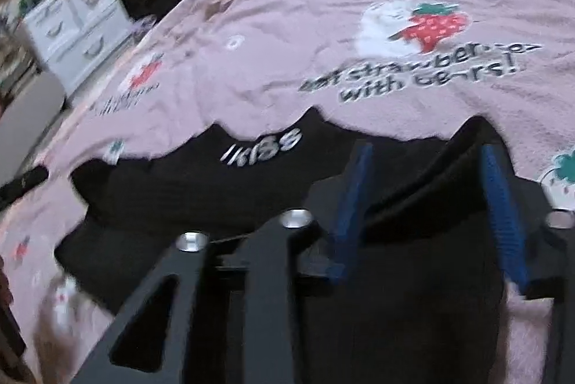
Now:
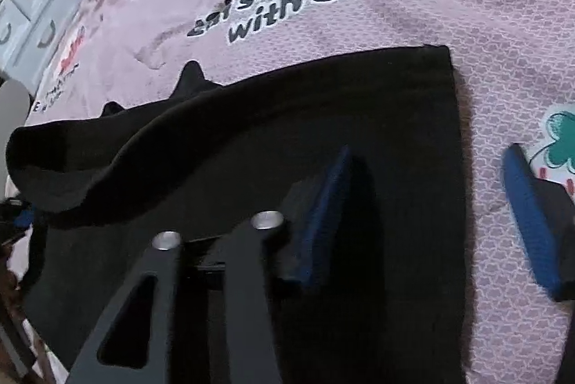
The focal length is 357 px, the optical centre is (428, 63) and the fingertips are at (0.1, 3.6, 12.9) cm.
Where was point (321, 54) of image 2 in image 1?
[421, 118]
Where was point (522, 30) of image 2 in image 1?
[546, 113]
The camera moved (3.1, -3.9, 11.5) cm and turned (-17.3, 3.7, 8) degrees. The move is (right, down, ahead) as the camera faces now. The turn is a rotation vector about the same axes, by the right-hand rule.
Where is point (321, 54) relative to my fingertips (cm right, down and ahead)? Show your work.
In image 1: (421, 118)
Lens distortion: small
Corrected for the turn = (421, 118) rotated by (17.3, -3.7, -8) degrees = (398, 12)
Shift in x = 398 − 321 = 77 px
Pixels from centre = 398 − 428 = -30 px
Depth = (focal length × move right − pixels from centre × move ahead) ÷ shift = (357 × 3.1 − (-30) × 11.5) ÷ 77 = (1106.7 − (-345)) ÷ 77 = 1451.7 ÷ 77 = 18.9 cm
Right of the camera ≈ -5.9 cm
Down from the camera ≈ -0.4 cm
Offset = (right, down, depth) − fingertips = (-5.9, -0.4, 18.9) − (0.1, 3.6, 12.9) = (-6.0, -4.0, 6.0) cm
Between the fingers? no
